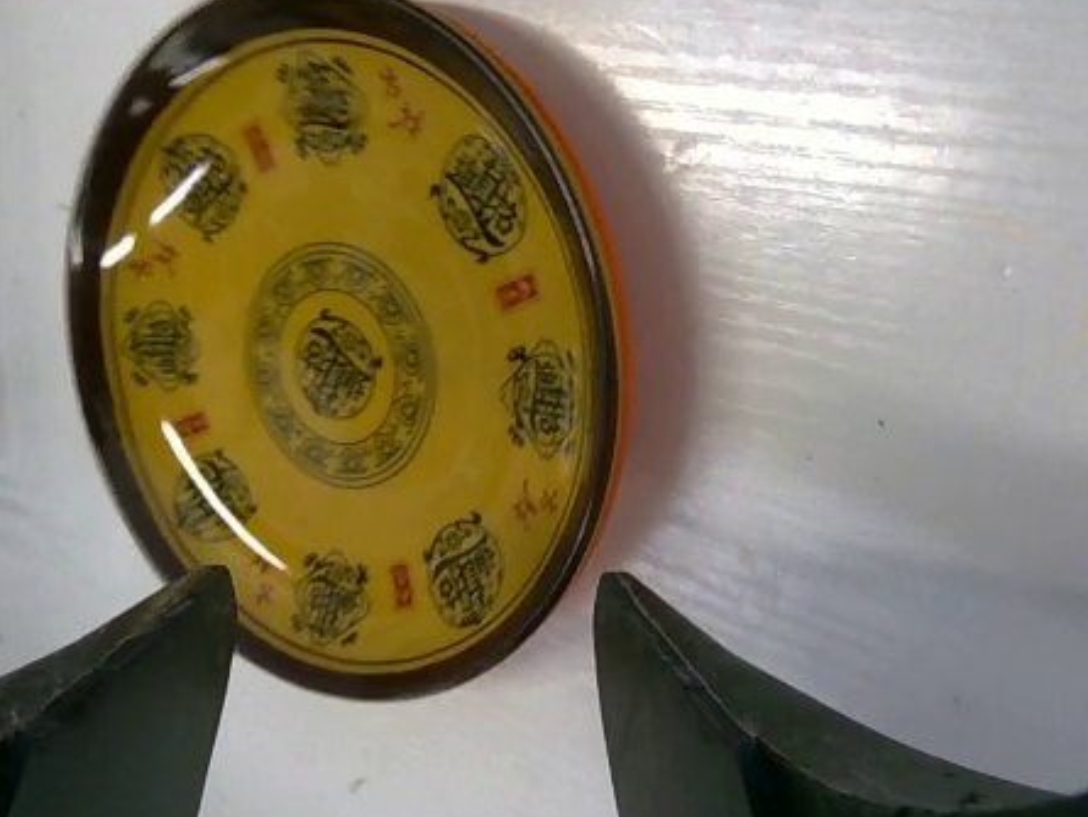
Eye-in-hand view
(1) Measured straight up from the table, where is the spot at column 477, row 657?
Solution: 2.4 cm.
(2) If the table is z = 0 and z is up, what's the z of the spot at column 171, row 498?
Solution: 1.6 cm.
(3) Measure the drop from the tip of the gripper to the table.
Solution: 6.0 cm.
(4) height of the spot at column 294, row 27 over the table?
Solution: 1.8 cm.
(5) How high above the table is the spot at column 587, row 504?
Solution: 1.9 cm.
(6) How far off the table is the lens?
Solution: 17.2 cm.
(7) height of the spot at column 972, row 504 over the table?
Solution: 0.0 cm.
